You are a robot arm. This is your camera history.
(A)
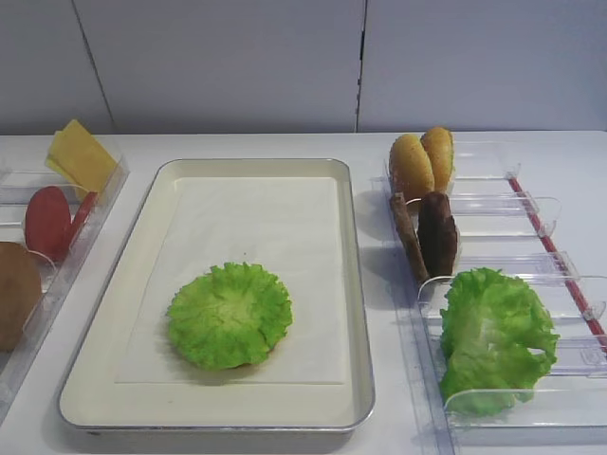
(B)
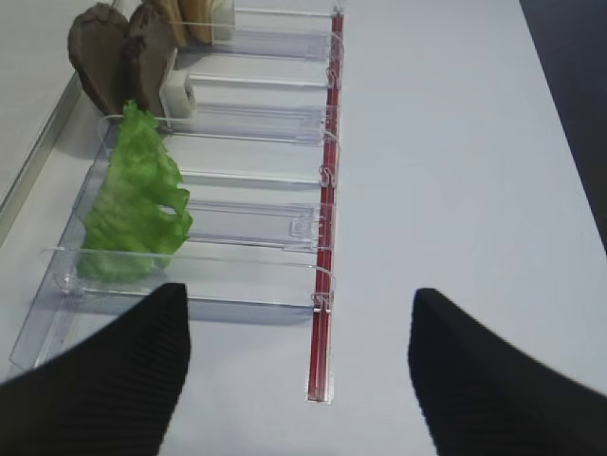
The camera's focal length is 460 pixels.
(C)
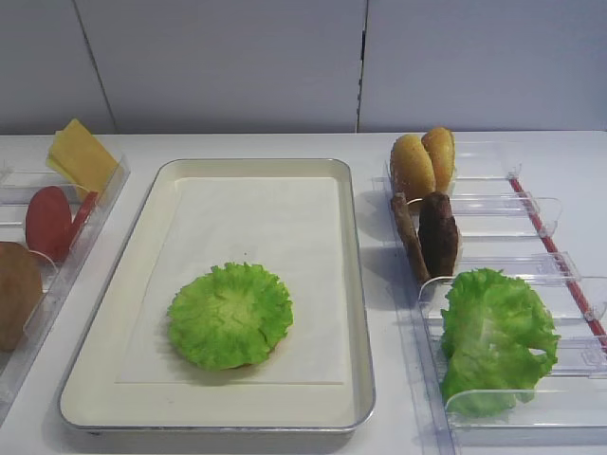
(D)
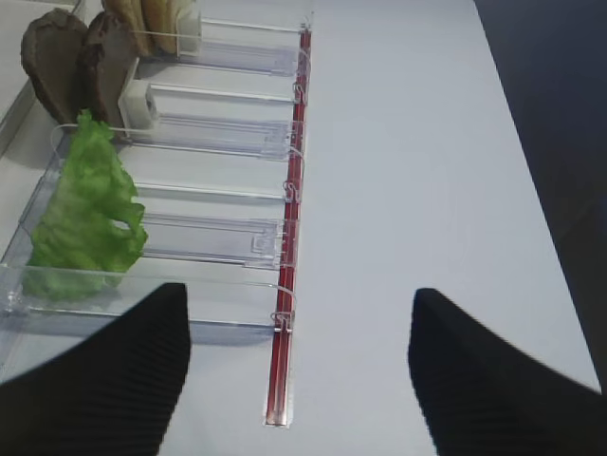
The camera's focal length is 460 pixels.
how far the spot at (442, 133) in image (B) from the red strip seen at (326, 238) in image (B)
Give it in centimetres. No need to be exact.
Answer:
~15 cm
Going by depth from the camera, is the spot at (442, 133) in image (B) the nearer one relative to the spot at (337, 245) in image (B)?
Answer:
no
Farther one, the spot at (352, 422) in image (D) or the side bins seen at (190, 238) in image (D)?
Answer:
the side bins seen at (190, 238) in image (D)
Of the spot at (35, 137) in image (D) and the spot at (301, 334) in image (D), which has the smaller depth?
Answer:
the spot at (301, 334) in image (D)
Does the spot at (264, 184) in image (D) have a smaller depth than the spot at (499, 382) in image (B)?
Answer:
no
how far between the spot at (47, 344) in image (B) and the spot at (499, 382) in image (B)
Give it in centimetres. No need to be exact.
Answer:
~29 cm
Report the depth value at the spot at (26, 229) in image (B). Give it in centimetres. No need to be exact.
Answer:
~34 cm
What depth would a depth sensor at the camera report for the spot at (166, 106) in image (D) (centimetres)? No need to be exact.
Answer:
~41 cm
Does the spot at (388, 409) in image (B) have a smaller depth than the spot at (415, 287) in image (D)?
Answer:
yes
